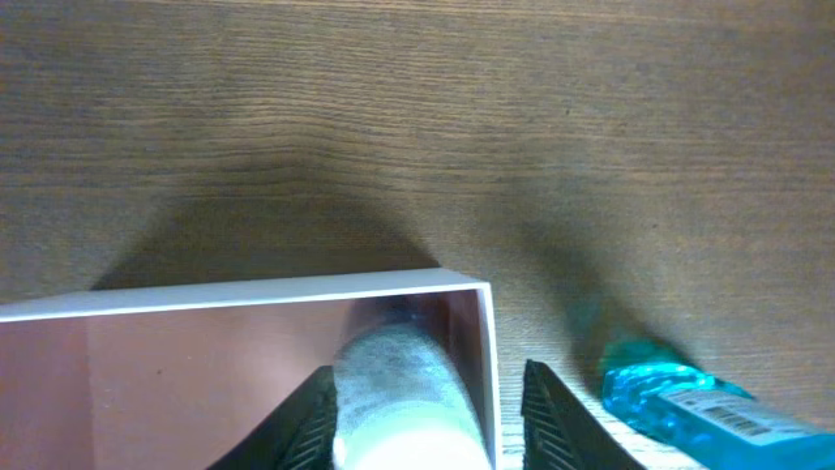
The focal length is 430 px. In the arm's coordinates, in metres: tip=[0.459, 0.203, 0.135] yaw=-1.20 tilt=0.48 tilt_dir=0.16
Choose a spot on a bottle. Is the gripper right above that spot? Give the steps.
Bottle: at (680, 405)
Where the gripper would land: (386, 306)
Gap right in the image: about 0.139 m
Gap up in the image: about -0.042 m
Image right, in the arm's axes = (cos(yaw), sin(yaw)) = (cos(-1.20), sin(-1.20)) = (0.362, -0.932)
Image up, in the arm's axes = (-sin(yaw), cos(yaw)) = (0.932, 0.362)
Move = gap right * image right + gap up * image up = 0.139 * (0.362, -0.932) + (-0.042) * (0.932, 0.362) = (0.011, -0.145) m
Target = tip + move = (0.459, 0.203) + (0.011, -0.145) = (0.470, 0.058) m
Length of the move = sqrt(0.011^2 + (-0.145)^2) = 0.145 m
Lined up (within 0.02 m)? 0.145 >= 0.02, so no
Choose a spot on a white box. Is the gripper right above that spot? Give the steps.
White box: at (137, 391)
Where the gripper would land: (386, 306)
Gap right in the image: about -0.132 m
Gap up in the image: about -0.044 m
Image right, in the arm's axes = (cos(yaw), sin(yaw)) = (cos(-1.20), sin(-1.20)) = (0.362, -0.932)
Image up, in the arm's axes = (-sin(yaw), cos(yaw)) = (0.932, 0.362)
Move = gap right * image right + gap up * image up = -0.132 * (0.362, -0.932) + (-0.044) * (0.932, 0.362) = (-0.089, 0.107) m
Target = tip + move = (0.459, 0.203) + (-0.089, 0.107) = (0.370, 0.310) m
Length of the move = sqrt((-0.089)^2 + 0.107^2) = 0.139 m
Lined up (within 0.02 m)? 0.139 >= 0.02, so no
